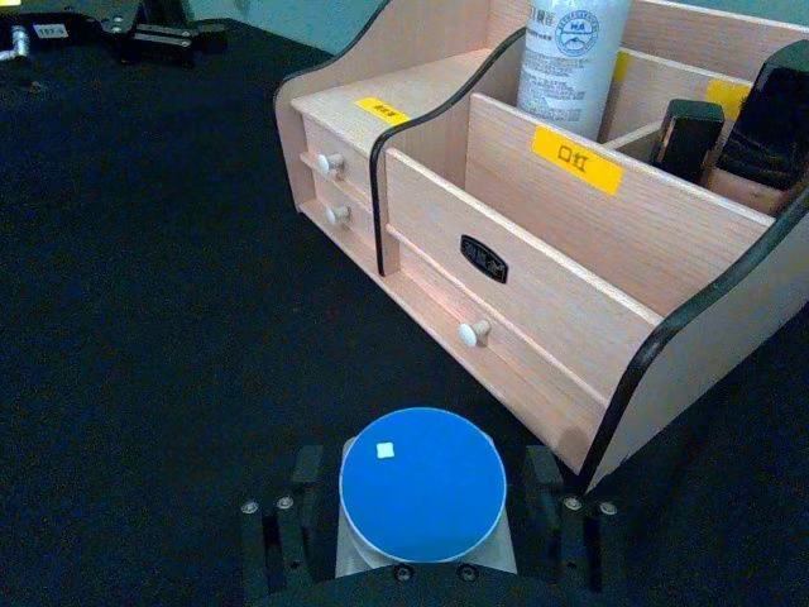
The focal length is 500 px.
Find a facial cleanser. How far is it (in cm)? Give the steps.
Position in the image: (575, 57)
Edges: (524, 49), (612, 70)
Size in the image = √((612 − 524)² + (70 − 49)²) = 90 px
Physical size ≈ 4.2 cm
Depth = focal length × physical size / size in the image = 500 × 4.2 / 90 = 23.3 cm
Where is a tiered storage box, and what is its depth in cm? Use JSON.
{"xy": [531, 271], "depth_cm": 19.8}
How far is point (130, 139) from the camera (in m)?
0.482
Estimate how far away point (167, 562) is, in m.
0.198
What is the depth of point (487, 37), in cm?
38.7
